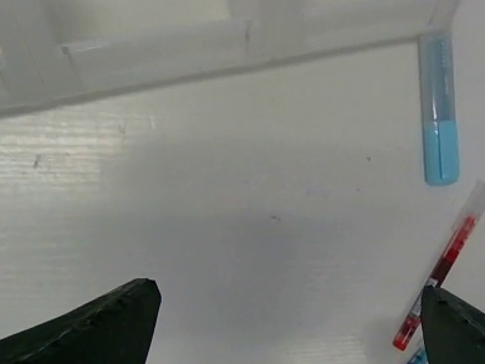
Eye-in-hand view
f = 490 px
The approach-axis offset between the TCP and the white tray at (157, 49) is 14.7cm.
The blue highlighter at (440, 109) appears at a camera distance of 33.8cm.
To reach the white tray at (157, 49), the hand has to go left.
